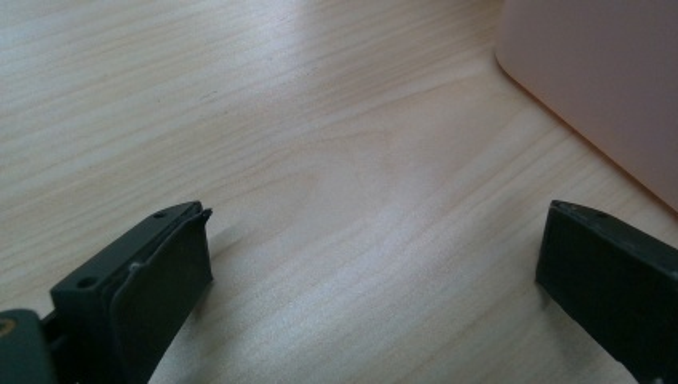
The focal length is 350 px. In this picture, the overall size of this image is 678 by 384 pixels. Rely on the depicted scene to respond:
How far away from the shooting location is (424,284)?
96 mm

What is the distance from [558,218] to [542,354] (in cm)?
3.7

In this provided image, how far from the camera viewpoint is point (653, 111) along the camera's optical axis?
3.65 inches

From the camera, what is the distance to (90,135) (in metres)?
0.118

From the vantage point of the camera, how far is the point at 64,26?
0.143 m

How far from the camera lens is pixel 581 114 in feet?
0.366

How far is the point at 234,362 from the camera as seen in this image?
87 millimetres

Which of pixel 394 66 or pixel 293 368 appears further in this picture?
pixel 394 66

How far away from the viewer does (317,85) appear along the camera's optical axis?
0.129m

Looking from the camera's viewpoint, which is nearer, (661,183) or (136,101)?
(661,183)

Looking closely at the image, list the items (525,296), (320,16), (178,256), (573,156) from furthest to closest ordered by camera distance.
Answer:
(320,16) → (573,156) → (525,296) → (178,256)

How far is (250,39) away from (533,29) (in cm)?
10.3

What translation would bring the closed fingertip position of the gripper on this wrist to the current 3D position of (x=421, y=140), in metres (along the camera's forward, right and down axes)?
(0.004, 0.018, -0.025)

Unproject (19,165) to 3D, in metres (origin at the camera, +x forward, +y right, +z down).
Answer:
(0.113, -0.104, -0.009)

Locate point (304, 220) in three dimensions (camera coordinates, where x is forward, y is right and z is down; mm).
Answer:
(105, -10, 8)

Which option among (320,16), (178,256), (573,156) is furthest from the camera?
(320,16)

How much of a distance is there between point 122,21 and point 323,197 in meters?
0.119

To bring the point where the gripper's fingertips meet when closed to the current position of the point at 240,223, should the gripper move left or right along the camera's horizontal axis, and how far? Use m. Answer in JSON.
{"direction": "left", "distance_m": 0.039}

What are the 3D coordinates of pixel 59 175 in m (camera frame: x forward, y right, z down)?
(0.111, -0.090, -0.006)

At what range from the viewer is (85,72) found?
131 millimetres

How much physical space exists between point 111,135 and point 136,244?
0.235 ft

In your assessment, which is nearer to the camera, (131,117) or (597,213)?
(597,213)

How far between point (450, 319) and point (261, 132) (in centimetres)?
8.3

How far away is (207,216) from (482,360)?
0.081 m

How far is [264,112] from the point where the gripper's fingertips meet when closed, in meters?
0.052

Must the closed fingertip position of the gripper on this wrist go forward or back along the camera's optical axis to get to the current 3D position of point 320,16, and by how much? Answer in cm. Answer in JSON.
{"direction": "forward", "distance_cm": 3.3}

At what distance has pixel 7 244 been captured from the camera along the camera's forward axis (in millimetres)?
101
